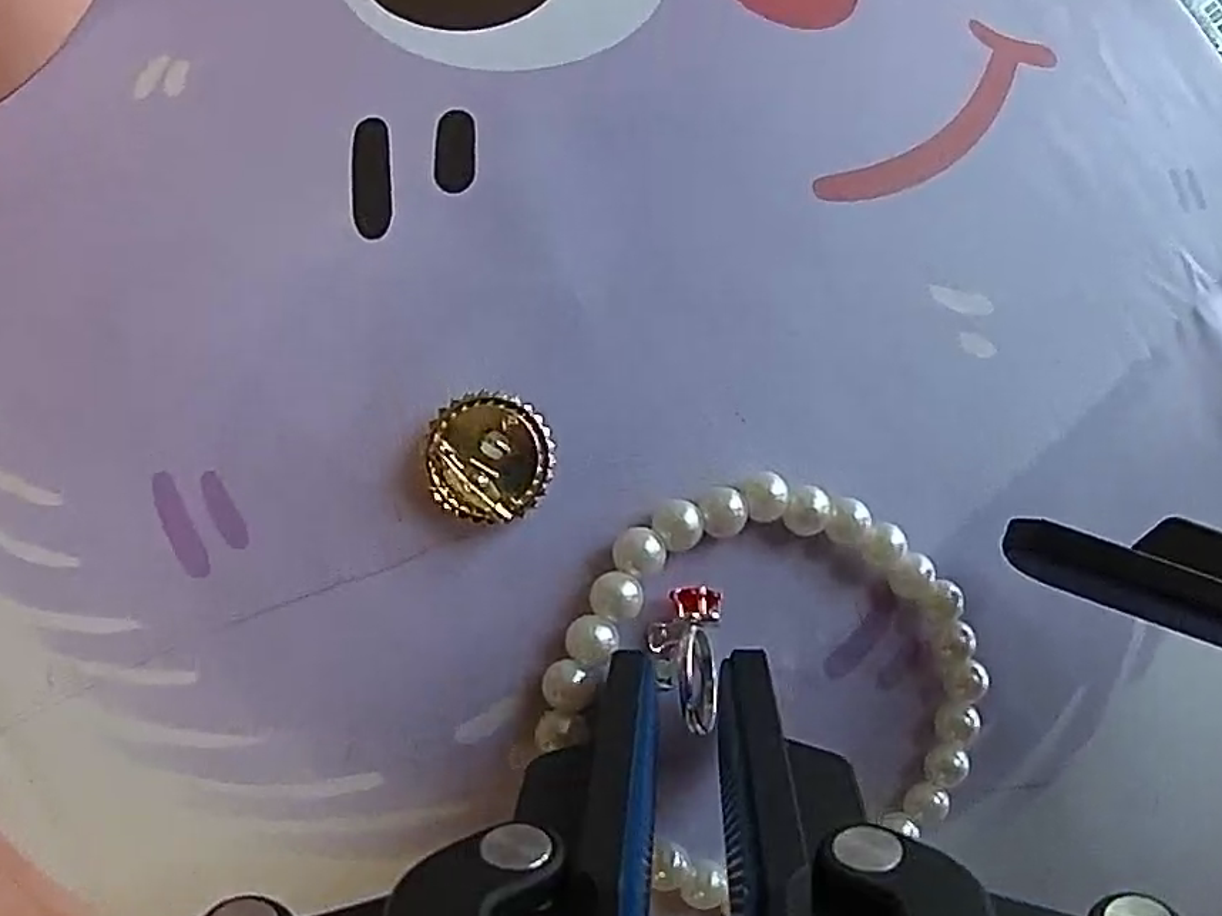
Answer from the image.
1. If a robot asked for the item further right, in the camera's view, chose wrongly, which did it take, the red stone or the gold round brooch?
the gold round brooch
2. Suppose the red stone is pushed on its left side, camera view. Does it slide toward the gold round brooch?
no
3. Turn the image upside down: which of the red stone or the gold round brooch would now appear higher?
the red stone
